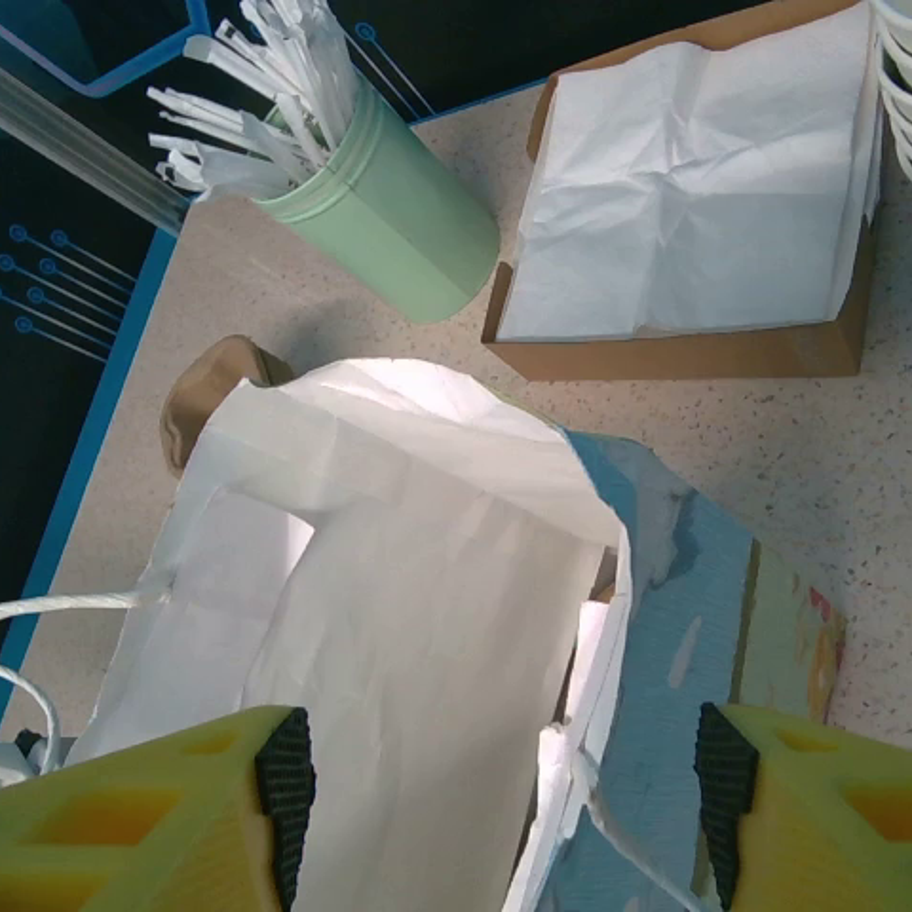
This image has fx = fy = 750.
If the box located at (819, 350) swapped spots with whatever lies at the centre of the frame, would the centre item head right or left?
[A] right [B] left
A

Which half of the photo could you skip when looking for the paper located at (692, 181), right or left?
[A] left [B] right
A

